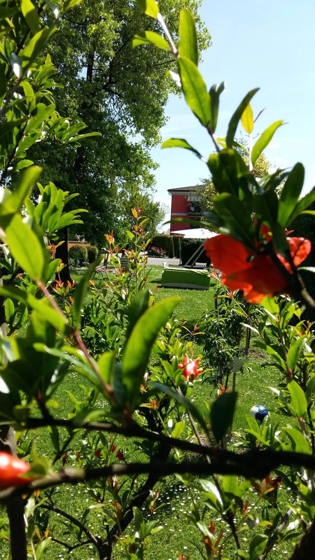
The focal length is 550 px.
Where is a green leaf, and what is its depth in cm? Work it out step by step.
Position in the image: (144, 344)
Endpoints: (130, 402), (164, 299)
Size in the image = sqrt((164 - 130)^2 + (402 - 299)^2) = 108 px
True size ≈ 5.8 cm
Depth = focal length * true size / size in the image = 550 * 5.8 / 108 = 29.5 cm
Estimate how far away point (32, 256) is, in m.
0.30
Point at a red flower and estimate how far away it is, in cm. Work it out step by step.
Position in the image: (252, 265)
Endpoints: (212, 262), (297, 265)
Size in the image = sqrt((297 - 212)^2 + (265 - 262)^2) = 85 px
True size ≈ 4.7 cm
Depth = focal length * true size / size in the image = 550 * 4.7 / 85 = 30.4 cm
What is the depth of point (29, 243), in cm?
29.6
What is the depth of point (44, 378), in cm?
30.0
